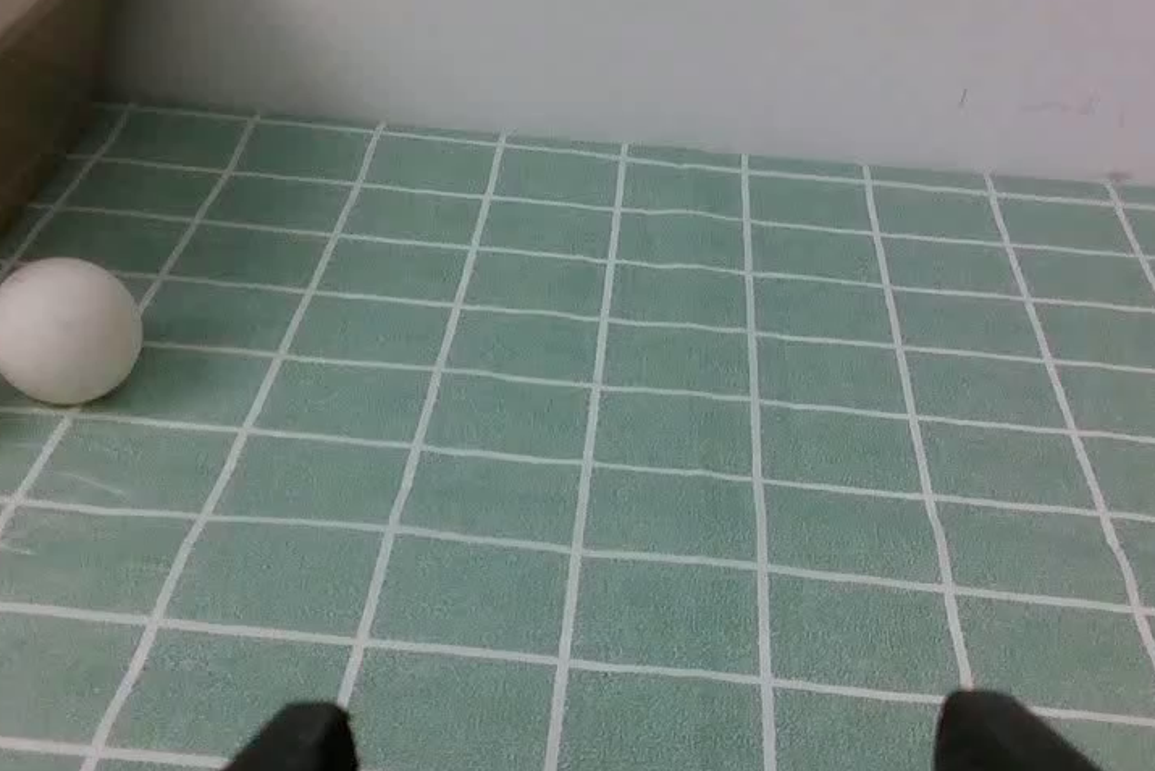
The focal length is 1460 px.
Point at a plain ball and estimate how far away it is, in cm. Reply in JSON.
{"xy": [63, 312], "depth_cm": 39.3}
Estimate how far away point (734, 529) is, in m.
0.394
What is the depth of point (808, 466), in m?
0.421
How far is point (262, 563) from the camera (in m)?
0.367
